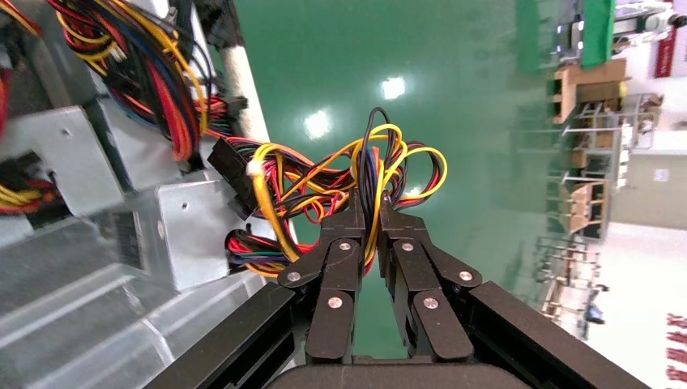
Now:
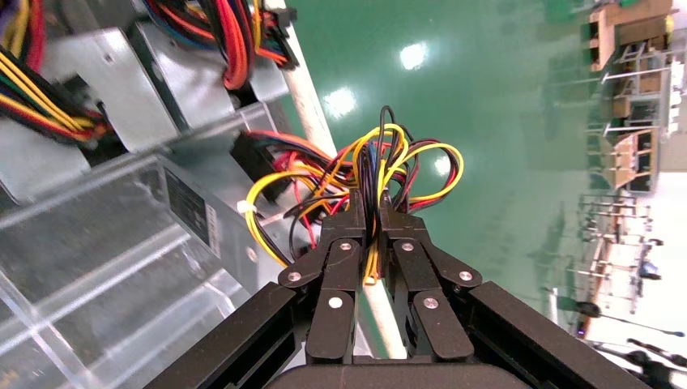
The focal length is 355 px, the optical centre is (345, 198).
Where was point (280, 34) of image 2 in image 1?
[231, 118]
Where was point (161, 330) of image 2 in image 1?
[91, 365]
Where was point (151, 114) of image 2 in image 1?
[100, 181]
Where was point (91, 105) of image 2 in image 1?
[41, 176]
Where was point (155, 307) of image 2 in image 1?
[88, 341]
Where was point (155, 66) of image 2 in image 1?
[110, 135]
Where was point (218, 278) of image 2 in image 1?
[157, 315]
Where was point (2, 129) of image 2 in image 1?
out of view
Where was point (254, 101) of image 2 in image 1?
[201, 168]
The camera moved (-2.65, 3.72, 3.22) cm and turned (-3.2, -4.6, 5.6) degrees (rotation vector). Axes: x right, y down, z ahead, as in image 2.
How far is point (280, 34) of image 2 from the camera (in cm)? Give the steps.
In image 1: (231, 118)
Lens distortion: small
With the camera's turn undone = (231, 118) rotated by (3.2, 4.6, -5.6) degrees = (252, 109)
Disparity in y = 109 − 34 = 75 px
Pixels from centre = 109 − 198 = -89 px
Depth = (focal length × move down − pixels from centre × move ahead) / disparity = (355 × 3.72 − (-89) × 3.22) / 75 = (1320.6 − (-286.58)) / 75 = 1607.18 / 75 = 21.4 cm
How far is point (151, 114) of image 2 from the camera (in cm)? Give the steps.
In image 1: (100, 181)
Lens distortion: small
With the camera's turn undone = (100, 181) rotated by (3.2, 4.6, -5.6) degrees = (138, 184)
Disparity in y = 184 − 114 = 70 px
Pixels from centre = 184 − 198 = -14 px
Depth = (focal length × move down − pixels from centre × move ahead) / disparity = (355 × 3.72 − (-14) × 3.22) / 70 = (1320.6 − (-45.08)) / 70 = 1365.68 / 70 = 19.5 cm
